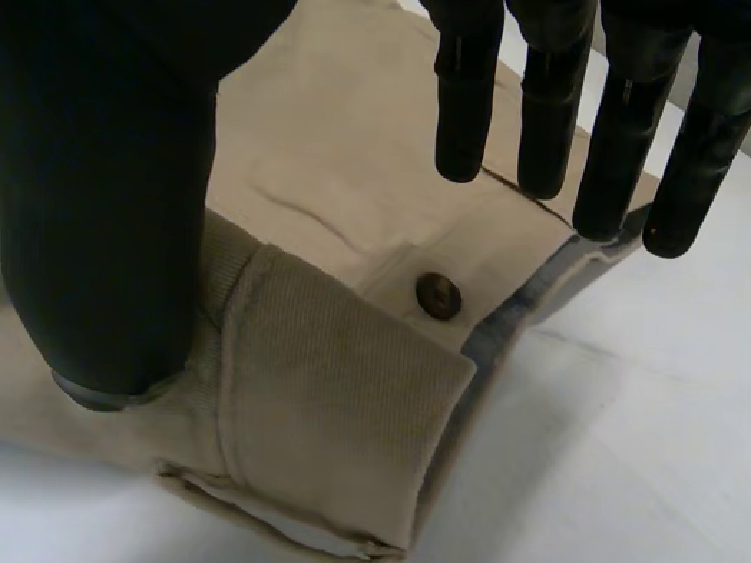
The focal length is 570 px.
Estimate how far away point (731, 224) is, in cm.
43.5
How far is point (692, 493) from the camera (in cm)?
21.5
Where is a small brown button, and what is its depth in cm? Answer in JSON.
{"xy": [439, 297], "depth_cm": 20.9}
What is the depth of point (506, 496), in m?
0.18
